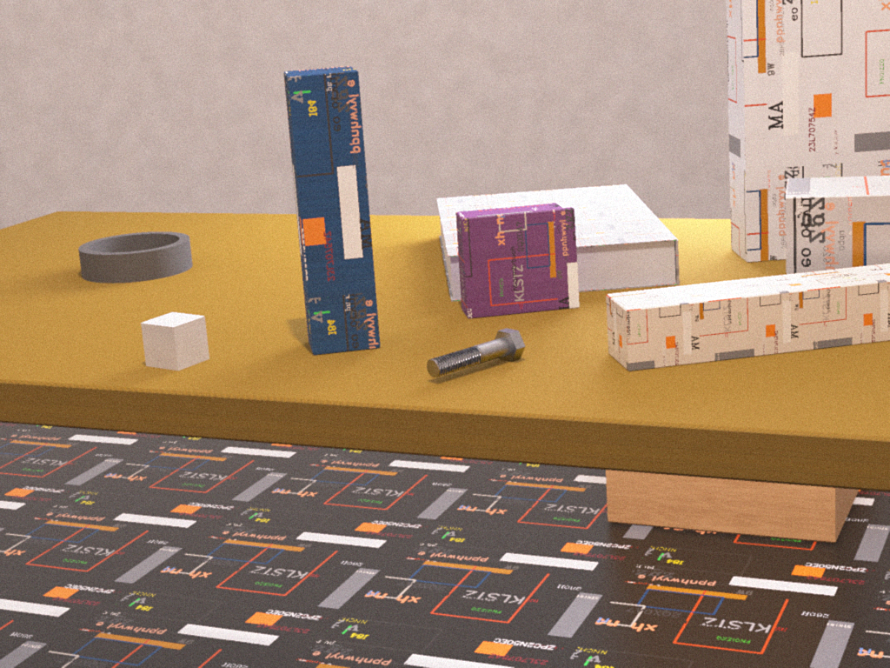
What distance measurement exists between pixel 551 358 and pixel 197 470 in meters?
1.976

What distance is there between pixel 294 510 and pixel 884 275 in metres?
1.782

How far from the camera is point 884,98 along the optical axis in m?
1.173

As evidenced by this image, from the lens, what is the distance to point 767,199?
1187 millimetres

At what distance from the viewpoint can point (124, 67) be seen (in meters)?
4.431

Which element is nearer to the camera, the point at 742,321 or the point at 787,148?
the point at 742,321

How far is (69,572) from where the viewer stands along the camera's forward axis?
243.9cm

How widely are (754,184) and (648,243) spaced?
108 mm

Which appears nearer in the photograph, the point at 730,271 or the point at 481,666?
the point at 730,271

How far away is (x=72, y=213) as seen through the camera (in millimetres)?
1629

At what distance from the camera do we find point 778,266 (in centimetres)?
118.0

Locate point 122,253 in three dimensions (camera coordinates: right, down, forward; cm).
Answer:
(-26.3, -6.6, 127.6)

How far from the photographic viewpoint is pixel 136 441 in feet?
10.033

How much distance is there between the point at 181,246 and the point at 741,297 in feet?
1.767

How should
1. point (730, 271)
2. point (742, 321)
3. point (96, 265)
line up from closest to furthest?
point (742, 321) → point (730, 271) → point (96, 265)

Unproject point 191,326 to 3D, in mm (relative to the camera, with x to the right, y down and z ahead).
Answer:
(-164, -5, 1015)

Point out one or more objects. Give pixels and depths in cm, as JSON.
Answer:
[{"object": "cube", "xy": [175, 341], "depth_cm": 100.3}]

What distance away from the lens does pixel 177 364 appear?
1007 millimetres
